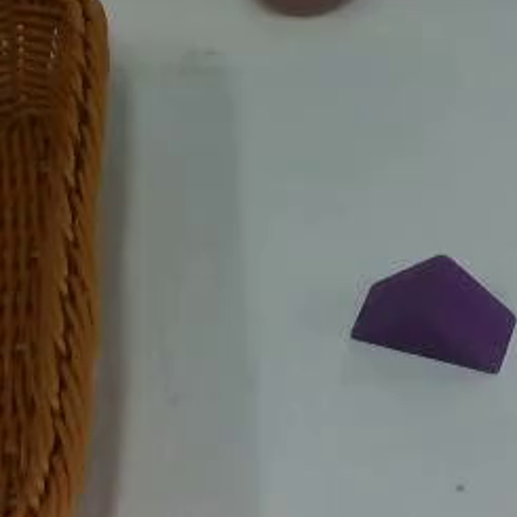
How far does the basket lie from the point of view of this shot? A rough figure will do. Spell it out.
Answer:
Four hundred forty-eight millimetres
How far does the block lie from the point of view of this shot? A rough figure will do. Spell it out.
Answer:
Four hundred sixty-one millimetres
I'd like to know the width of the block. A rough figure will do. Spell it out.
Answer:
Thirty-nine millimetres
